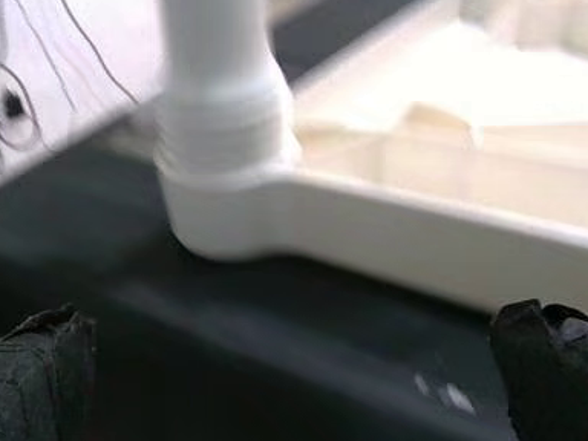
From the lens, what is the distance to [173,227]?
27.2cm

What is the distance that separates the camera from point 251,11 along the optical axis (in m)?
0.231

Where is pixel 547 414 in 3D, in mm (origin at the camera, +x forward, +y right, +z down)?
(86, 35, 27)

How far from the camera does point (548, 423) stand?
0.086m

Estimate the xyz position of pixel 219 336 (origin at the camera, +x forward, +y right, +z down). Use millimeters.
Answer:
(219, -27, 42)

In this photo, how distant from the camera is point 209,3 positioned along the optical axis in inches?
8.74

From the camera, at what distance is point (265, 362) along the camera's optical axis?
20.8 centimetres

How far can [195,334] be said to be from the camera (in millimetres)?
221

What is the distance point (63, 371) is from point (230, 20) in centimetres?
17.0

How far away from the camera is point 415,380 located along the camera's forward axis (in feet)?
0.637

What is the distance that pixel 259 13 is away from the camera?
0.236 meters

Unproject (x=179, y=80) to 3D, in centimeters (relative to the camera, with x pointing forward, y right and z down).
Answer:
(24.0, -4.4, -5.4)

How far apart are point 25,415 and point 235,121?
178mm

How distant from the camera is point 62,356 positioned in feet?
0.281
